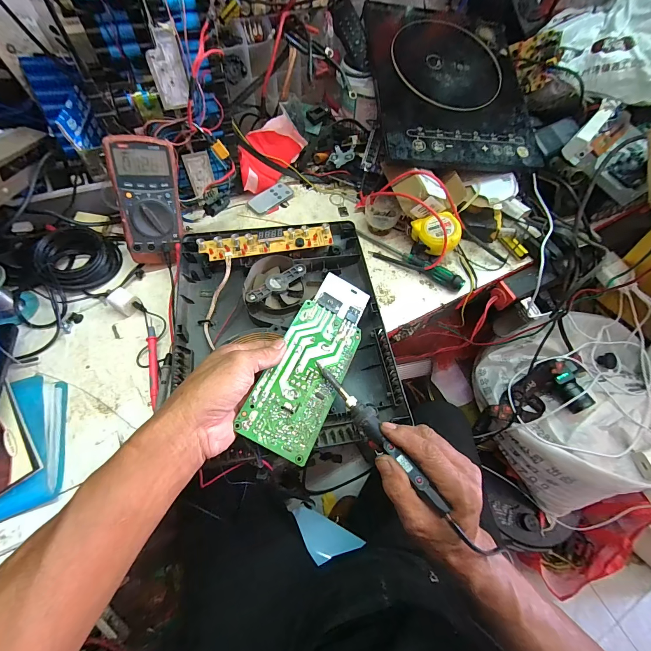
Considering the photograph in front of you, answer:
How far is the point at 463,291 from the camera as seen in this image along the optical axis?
20.35 inches

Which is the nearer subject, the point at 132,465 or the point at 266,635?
the point at 132,465

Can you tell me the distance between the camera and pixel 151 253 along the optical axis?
488 mm

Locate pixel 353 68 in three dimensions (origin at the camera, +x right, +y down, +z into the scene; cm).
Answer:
(5.2, -47.8, 59.3)

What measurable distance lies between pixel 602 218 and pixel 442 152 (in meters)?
0.351

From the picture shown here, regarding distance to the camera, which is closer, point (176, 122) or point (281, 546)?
point (176, 122)

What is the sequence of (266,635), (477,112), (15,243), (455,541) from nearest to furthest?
(455,541) → (266,635) → (15,243) → (477,112)

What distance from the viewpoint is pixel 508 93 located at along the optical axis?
0.575 meters

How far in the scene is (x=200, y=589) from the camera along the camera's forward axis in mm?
486

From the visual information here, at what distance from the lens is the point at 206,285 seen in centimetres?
48.3

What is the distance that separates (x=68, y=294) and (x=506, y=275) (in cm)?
69.2

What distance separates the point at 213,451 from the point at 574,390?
60.9 centimetres

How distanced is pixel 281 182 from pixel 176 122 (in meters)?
0.212

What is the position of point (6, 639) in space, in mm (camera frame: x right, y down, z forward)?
(-189, 186, 193)

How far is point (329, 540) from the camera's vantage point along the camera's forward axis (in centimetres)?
58.9

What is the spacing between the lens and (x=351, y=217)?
23.39 inches

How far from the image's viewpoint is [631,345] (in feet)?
2.021

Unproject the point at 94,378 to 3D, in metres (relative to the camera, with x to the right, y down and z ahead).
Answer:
(-0.299, 0.068, 0.419)

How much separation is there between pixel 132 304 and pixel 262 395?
26.6 centimetres

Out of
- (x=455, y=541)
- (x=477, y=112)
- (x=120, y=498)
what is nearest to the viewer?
(x=120, y=498)

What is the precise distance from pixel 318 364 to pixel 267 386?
2.46 inches

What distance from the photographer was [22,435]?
1.165ft

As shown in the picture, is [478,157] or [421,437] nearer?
[421,437]
